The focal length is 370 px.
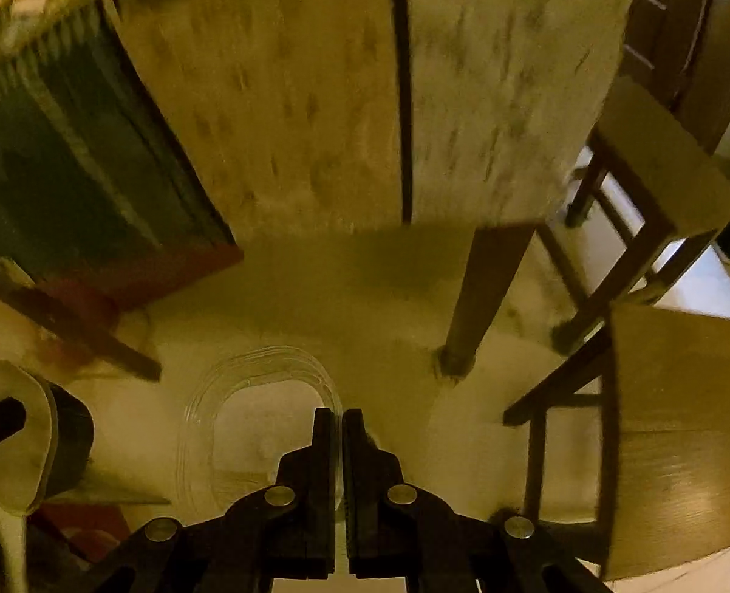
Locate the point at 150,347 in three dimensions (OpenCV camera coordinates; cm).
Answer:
(-50.4, 11.3, 77.0)

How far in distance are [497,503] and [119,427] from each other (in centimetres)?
82.2

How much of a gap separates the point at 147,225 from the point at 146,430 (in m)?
0.634

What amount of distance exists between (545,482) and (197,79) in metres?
0.772

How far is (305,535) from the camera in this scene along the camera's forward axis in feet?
0.218

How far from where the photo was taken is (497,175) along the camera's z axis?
0.223 metres

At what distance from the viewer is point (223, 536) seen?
59 mm

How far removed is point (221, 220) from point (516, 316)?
2.179 ft

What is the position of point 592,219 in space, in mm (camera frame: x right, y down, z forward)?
(616, -219, 858)

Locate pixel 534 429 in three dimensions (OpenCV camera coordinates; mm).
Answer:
(262, 196, 500)

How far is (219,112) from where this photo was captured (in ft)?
0.562

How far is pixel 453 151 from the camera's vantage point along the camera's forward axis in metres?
0.207

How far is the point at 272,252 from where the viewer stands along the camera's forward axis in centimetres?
86.8

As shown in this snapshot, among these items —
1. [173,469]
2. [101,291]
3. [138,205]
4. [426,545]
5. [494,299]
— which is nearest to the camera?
[426,545]

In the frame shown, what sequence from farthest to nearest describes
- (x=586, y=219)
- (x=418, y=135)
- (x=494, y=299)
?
(x=586, y=219), (x=494, y=299), (x=418, y=135)

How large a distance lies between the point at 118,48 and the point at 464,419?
2.350ft

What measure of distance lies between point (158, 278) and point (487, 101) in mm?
818

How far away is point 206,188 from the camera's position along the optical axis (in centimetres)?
22.1

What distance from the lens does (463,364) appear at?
0.649 metres

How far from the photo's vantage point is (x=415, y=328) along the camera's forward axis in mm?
755

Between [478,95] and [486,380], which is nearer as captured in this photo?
[478,95]

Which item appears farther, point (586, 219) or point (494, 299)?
point (586, 219)

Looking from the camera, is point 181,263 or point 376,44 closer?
point 376,44
